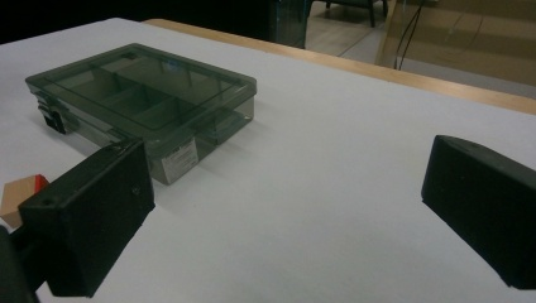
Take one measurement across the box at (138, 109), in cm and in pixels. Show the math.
Actual span ≈ 21.1 cm
Opposite edges: (28, 78), (230, 136)
Span in the image = √((230 - 28)² + (136 - 78)²) = 210 px
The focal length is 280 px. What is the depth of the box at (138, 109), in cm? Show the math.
Distance = focal length · actual span / span in the image = 280 · 21.1 / 210 = 28.1 cm
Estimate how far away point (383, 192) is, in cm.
22.5
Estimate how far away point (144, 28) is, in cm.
55.6
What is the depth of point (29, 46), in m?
0.474
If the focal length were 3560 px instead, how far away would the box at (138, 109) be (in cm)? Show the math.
Distance = focal length · actual span / span in the image = 3560 · 21.1 / 210 = 357.7 cm
